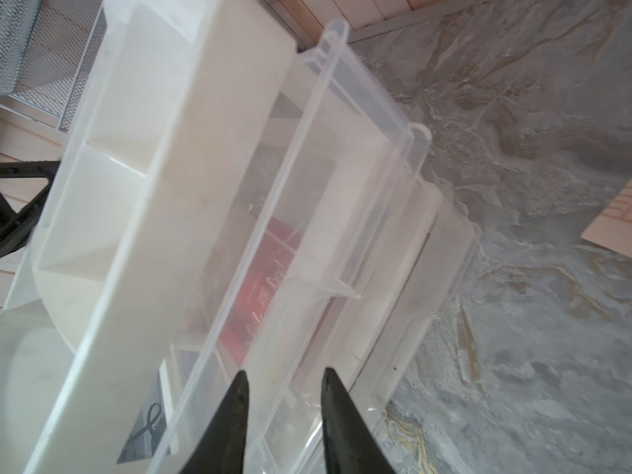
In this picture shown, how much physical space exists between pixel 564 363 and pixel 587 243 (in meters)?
0.070

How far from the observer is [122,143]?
0.503 feet

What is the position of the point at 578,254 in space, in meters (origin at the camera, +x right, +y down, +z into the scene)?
(0.162, 0.010, 0.186)

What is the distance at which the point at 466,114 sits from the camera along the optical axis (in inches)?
10.41

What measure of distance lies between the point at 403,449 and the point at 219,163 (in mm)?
243

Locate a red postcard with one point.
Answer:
(273,287)

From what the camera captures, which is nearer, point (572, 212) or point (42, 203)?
point (42, 203)

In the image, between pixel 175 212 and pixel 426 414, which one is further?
pixel 426 414

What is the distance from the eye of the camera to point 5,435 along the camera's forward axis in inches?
5.12

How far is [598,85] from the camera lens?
0.205 m

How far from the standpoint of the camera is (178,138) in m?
0.074

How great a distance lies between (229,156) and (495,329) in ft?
0.693

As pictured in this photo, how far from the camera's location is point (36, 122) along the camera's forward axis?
16.06 inches

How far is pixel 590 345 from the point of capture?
0.562 feet

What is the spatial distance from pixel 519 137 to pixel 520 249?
3.38 inches

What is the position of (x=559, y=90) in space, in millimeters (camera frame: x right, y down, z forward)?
(180, -103, 220)

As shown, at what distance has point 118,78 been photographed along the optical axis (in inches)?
5.58
